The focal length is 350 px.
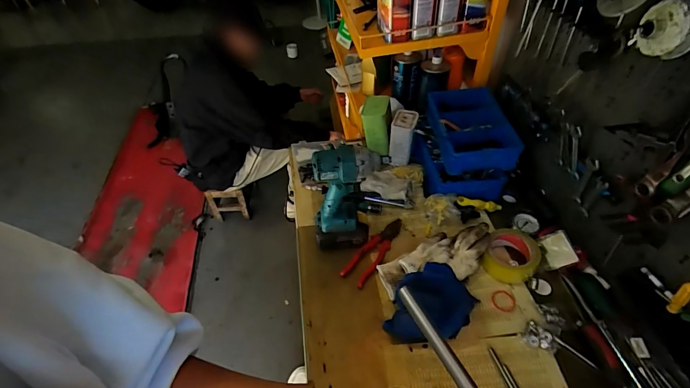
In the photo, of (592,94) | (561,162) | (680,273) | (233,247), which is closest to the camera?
(680,273)

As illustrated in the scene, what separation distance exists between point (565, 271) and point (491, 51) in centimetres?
57.4

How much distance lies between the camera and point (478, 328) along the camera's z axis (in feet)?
2.125

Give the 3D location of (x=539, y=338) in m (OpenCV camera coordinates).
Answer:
(0.346, 0.258, 0.622)

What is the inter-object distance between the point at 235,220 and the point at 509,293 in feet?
4.776

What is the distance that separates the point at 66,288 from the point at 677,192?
2.392ft

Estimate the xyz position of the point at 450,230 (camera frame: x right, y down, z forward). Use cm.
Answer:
(24.6, 8.6, 81.5)

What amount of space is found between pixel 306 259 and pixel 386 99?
0.449 m

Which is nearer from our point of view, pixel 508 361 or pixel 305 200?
pixel 508 361

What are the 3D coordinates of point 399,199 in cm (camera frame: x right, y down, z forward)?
(13.4, 1.4, 85.2)

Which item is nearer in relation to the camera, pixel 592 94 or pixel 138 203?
pixel 592 94

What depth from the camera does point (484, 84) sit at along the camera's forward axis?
3.198 ft

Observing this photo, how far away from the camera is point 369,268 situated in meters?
0.726

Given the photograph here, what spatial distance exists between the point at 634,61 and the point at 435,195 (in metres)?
0.426

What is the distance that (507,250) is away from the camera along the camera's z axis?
0.779m

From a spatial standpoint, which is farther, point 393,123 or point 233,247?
point 233,247

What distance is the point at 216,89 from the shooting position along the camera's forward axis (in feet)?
4.308

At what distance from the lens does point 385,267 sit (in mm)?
716

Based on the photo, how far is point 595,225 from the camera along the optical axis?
701mm

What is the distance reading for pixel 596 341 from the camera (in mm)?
618

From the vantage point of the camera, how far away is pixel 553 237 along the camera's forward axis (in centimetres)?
74.4

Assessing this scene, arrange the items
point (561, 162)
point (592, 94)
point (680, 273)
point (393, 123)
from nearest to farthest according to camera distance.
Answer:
point (680, 273)
point (592, 94)
point (561, 162)
point (393, 123)

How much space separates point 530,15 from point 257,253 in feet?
4.731
